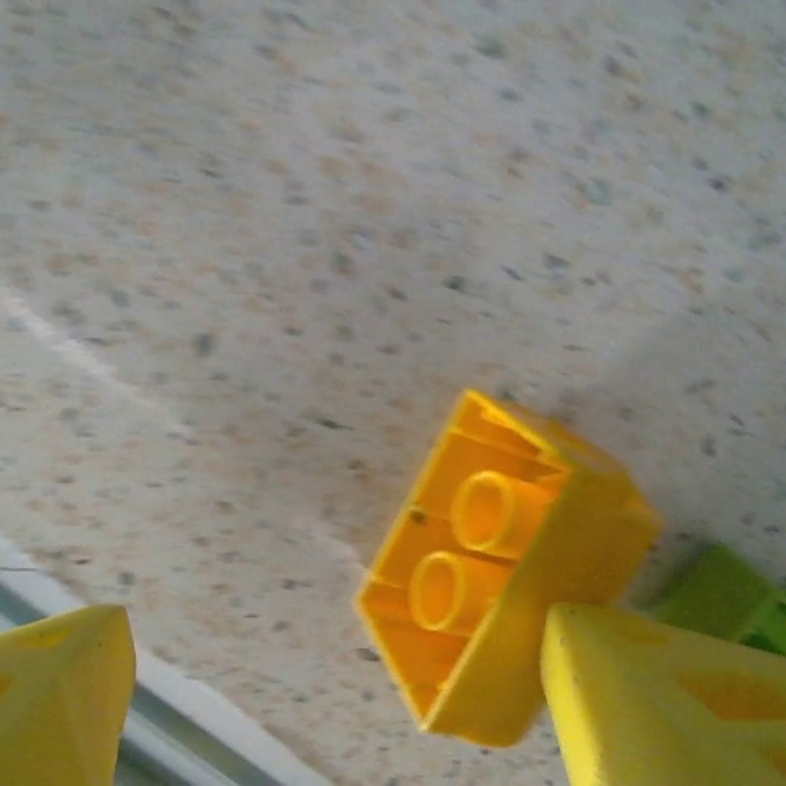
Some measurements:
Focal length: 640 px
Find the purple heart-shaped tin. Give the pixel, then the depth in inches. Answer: Purple heart-shaped tin not visible
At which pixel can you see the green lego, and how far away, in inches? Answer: 750,606, 4.2 in
